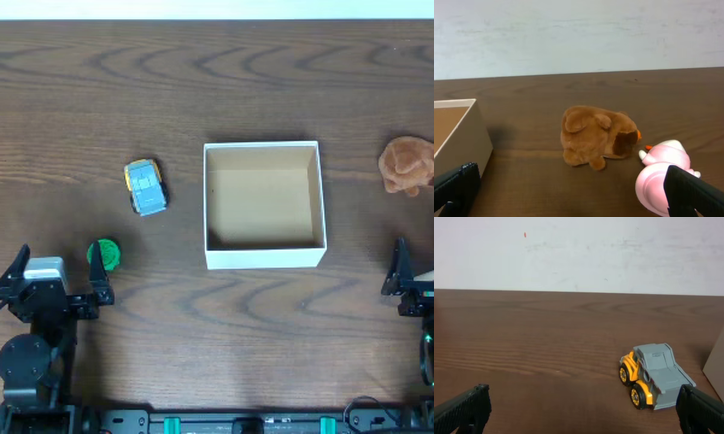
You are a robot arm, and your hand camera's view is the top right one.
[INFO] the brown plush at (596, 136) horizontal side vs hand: right
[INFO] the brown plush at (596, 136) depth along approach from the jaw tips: 16.1 cm
